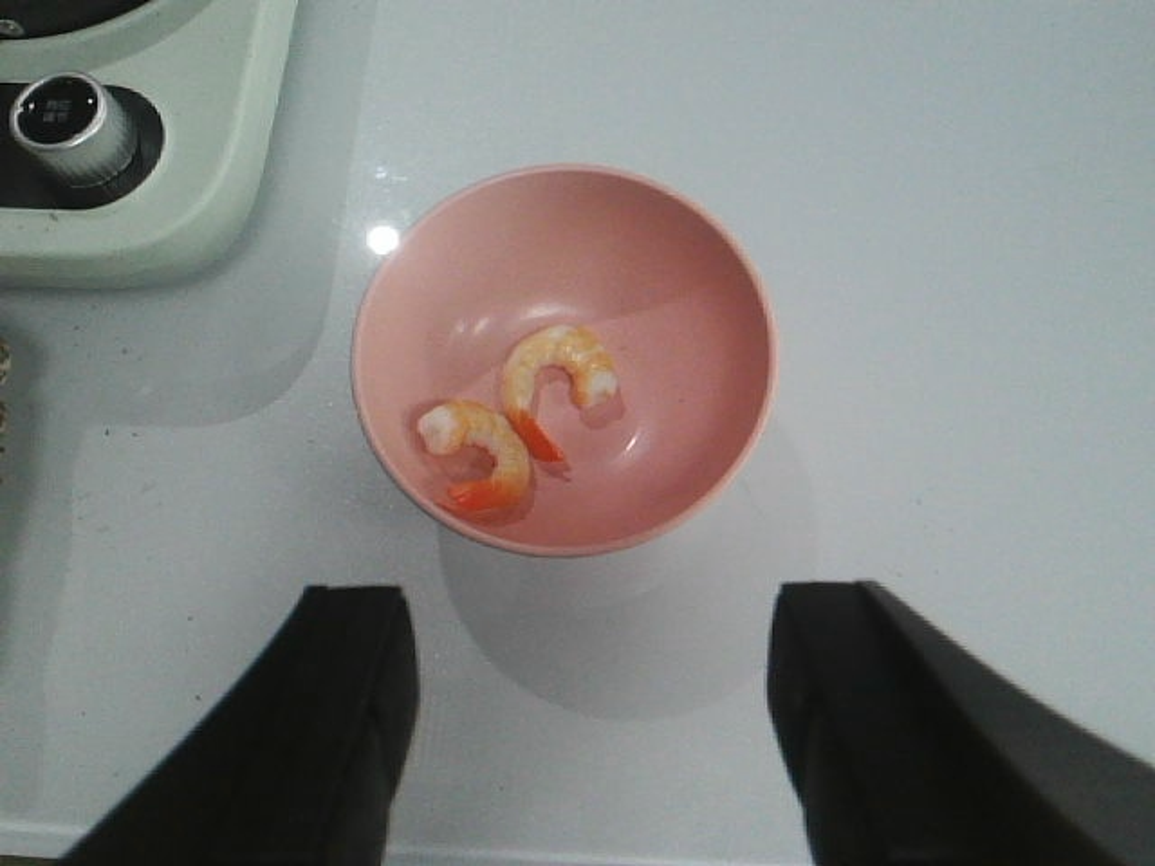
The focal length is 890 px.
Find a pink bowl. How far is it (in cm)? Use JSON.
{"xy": [551, 244], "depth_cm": 32.6}
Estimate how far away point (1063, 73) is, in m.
0.391
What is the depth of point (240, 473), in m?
0.336
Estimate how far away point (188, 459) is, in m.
0.338
